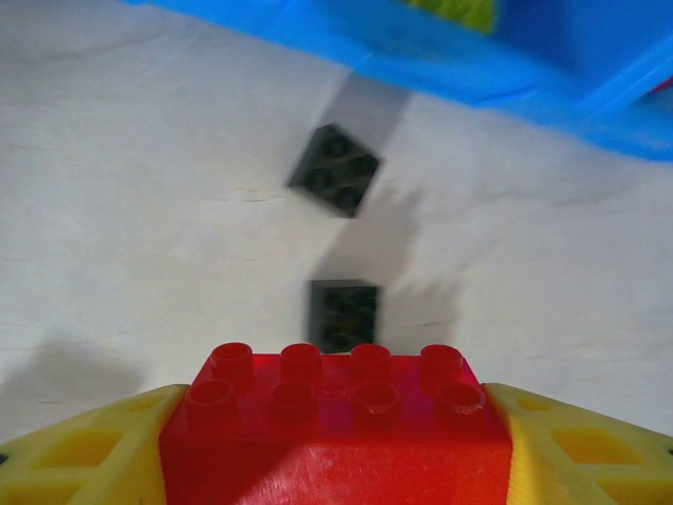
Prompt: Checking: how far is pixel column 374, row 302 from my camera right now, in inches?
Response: 7.7 in, roughly.

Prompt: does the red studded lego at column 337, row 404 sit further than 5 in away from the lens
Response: No.

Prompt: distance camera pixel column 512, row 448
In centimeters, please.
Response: Somewhere near 7.2 cm.

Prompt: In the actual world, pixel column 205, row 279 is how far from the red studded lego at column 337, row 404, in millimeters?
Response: ~119 mm

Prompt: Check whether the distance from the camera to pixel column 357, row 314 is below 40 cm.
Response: Yes.

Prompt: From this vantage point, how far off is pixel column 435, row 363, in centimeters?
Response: About 8.8 cm from the camera.

